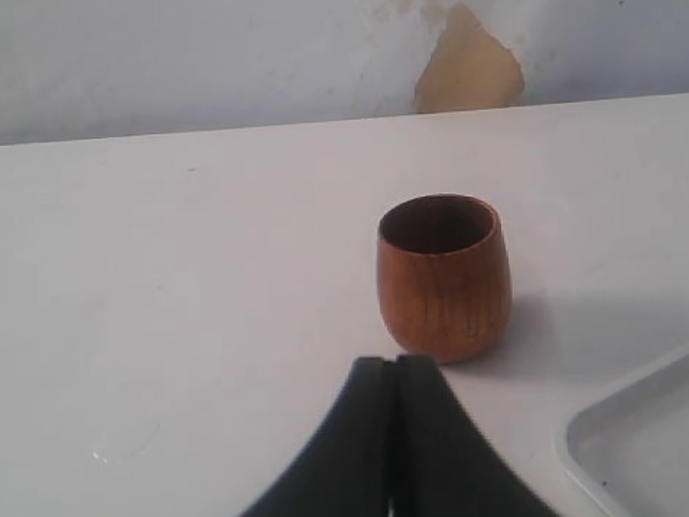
To pick up the wooden cup, how wide is it across?
About 7.2 centimeters.
What's the camera's distance to the wooden cup?
35.9 centimeters.
